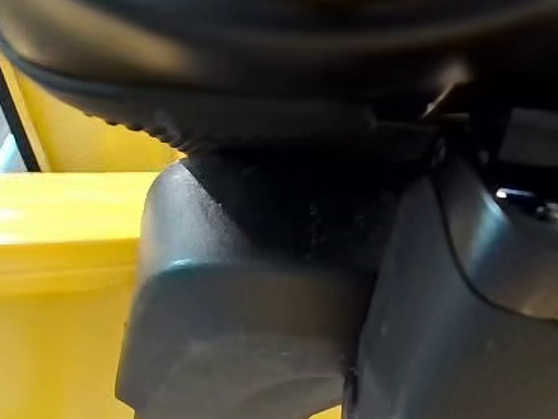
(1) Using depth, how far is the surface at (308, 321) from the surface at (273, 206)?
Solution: 2.4 cm
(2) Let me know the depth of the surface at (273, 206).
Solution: 7.7 cm
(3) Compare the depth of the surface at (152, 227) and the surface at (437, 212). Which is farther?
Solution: The surface at (152, 227)
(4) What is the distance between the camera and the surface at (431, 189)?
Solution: 6.0 cm
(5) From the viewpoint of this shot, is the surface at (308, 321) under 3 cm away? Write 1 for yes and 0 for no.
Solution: 0
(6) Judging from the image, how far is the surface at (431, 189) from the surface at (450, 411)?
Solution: 4.1 cm
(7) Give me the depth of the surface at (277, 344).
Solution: 7.8 cm
